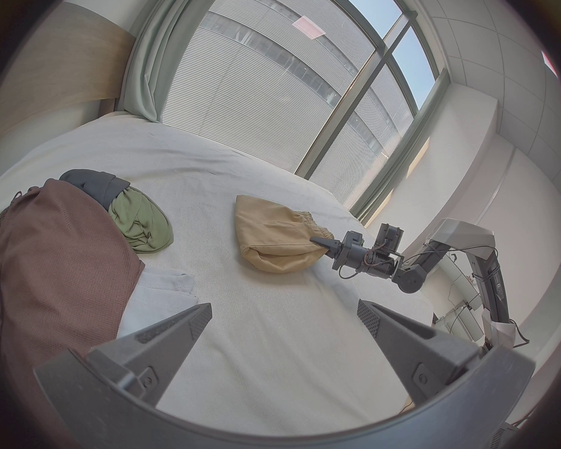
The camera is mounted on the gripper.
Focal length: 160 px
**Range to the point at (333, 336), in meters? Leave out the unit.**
0.264

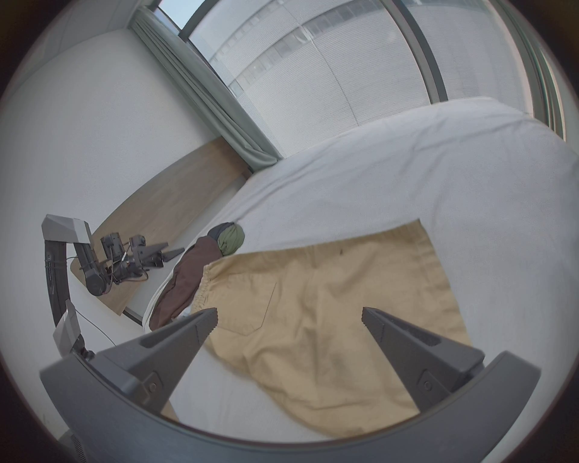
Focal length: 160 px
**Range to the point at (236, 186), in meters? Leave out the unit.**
1.340

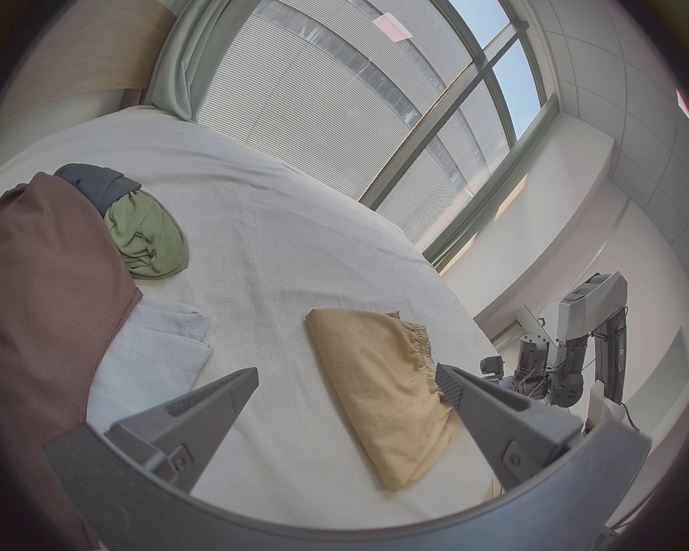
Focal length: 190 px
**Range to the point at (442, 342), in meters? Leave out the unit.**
0.483

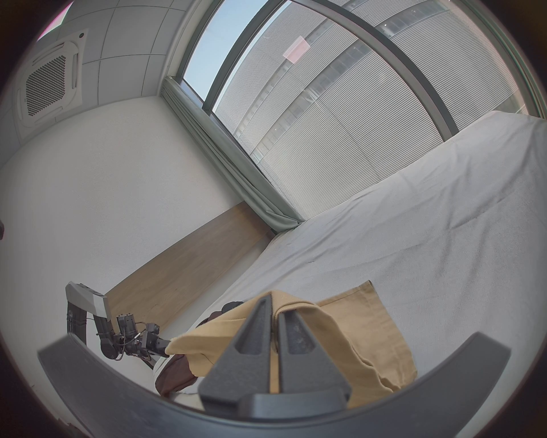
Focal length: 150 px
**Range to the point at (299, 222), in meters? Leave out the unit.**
1.292

